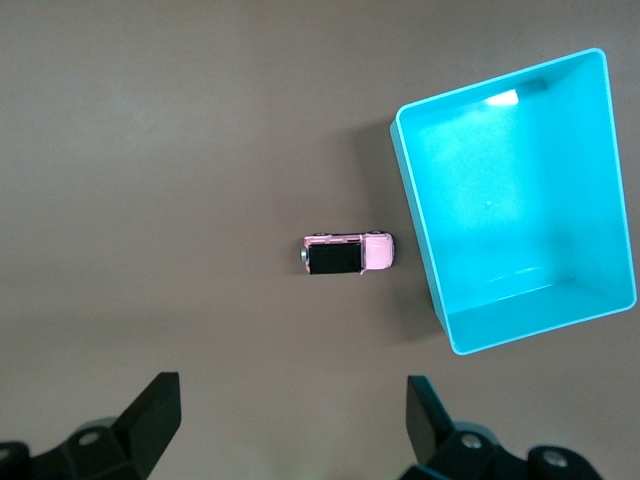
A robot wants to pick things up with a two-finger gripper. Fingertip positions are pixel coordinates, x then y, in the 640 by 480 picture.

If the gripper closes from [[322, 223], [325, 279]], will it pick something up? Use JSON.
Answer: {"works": true}

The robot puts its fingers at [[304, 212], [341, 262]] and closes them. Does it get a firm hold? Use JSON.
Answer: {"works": false, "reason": "finger_hits_object"}

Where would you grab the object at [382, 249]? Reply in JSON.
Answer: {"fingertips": [[340, 225], [347, 276]]}

